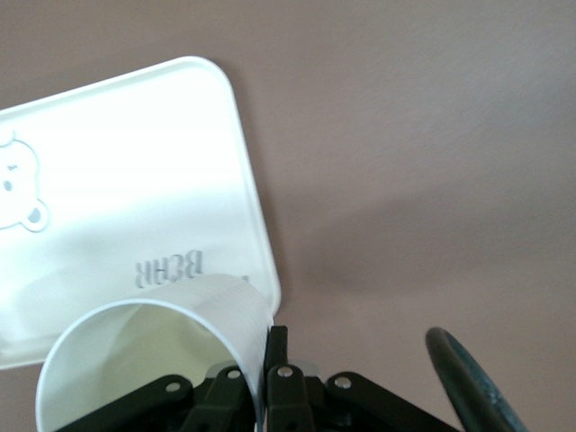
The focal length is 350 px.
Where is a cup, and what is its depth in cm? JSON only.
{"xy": [184, 328], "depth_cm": 19.3}
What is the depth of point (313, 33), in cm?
25.5
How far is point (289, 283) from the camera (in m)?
0.29
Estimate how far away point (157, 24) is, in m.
0.27
